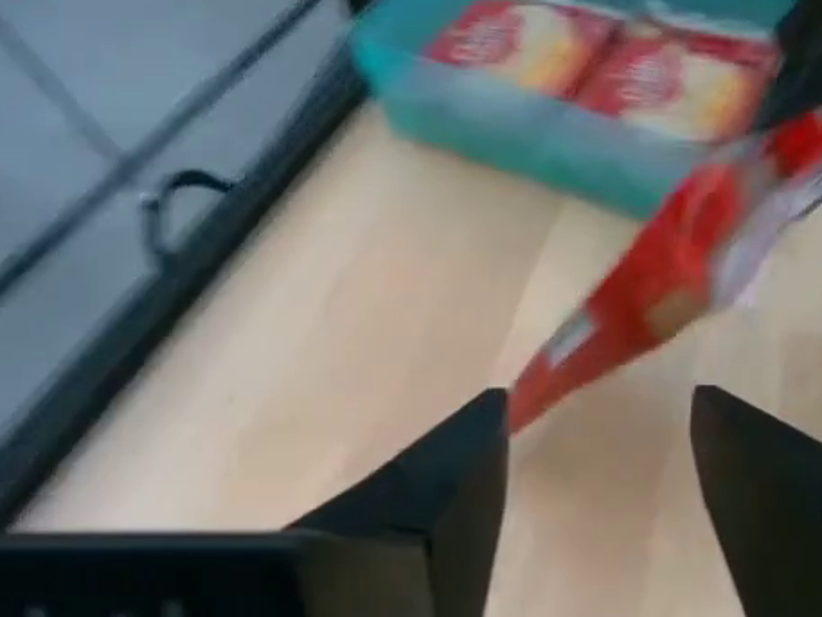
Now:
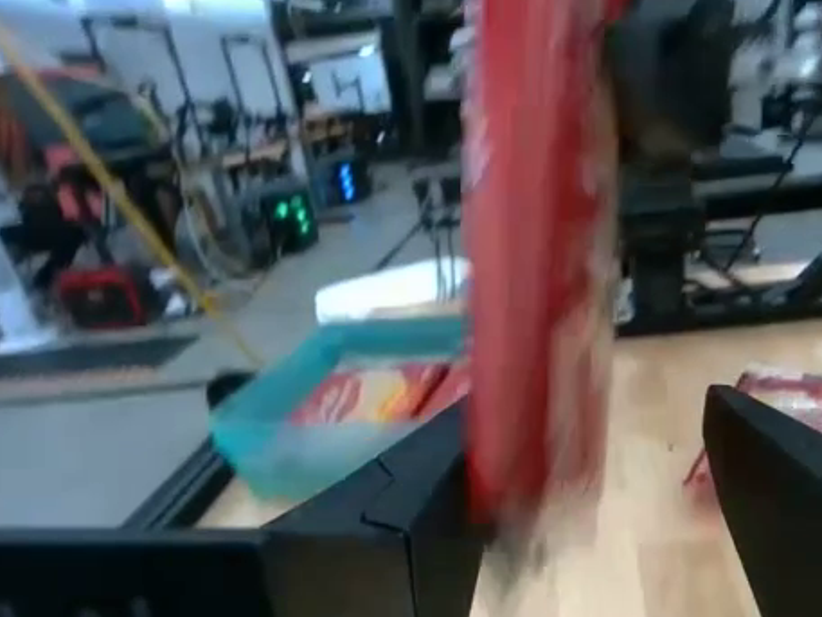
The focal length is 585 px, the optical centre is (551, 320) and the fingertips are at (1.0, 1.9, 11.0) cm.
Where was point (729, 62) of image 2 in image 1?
out of view
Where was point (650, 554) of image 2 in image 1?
[798, 343]
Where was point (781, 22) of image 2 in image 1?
out of view
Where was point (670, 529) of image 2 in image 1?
out of view
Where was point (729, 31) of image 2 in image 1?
out of view
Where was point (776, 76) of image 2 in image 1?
out of view
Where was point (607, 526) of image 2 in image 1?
[761, 295]
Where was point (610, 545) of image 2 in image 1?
[759, 318]
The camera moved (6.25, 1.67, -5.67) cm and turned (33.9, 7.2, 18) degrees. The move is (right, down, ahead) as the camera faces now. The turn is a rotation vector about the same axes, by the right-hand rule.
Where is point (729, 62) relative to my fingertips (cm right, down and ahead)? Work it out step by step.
Same point in image 1: out of view, so can't triangulate
Depth ≈ 21.7 cm
Right of the camera ≈ 6.7 cm
Down from the camera ≈ -9.7 cm
From the fingertips = (right, down, depth) - fingertips = (6.7, -9.7, 21.7) - (1.0, 1.9, 11.0) = (5.7, -11.6, 10.7) cm
Is that point where the fingertips would close? no
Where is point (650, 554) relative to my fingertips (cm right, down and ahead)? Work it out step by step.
Same point in image 1: (798, 343)
Lens distortion: small
With the camera's turn undone = (798, 343) rotated by (-33.9, -7.2, -18) degrees = (804, 642)
Parallax in x = 804 - 650 = 154 px
Pixels from centre = 804 - 551 = 253 px
Depth = (focal length * move right - pixels from centre * move ahead) / parallax = (585 * 6.25 - 253 * (-5.67)) / 154 = (3656.25 - (-1434.51)) / 154 = 5090.76 / 154 = 33.1 cm
Right of the camera = (x - centre x) * depth / focal length = (650 - 551) * 33.1 / 585 = 5.6 cm
Down from the camera = (y - centre y) * depth / focal length = (554 - 320) * 33.1 / 585 = 13.2 cm
From the fingertips = (right, down, depth) - fingertips = (5.6, 13.2, 33.1) - (1.0, 1.9, 11.0) = (4.6, 11.3, 22.1) cm
Is that point where the fingertips would close? no
